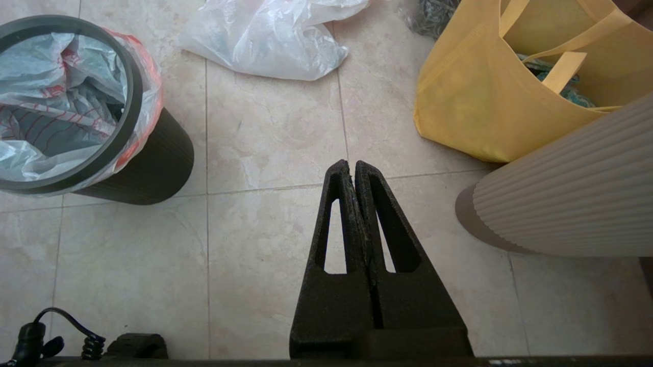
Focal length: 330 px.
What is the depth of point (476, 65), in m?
0.526
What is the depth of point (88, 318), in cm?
63.2
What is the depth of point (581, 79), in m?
0.526
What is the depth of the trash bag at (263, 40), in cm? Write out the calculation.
True size ≈ 34.0 cm
Edge pixels: (178, 40), (334, 40)
Apparent size = 334 − 178 = 156 px
Depth = focal length × true size ÷ apparent size = 330 × 34.0 ÷ 156 = 71.9 cm
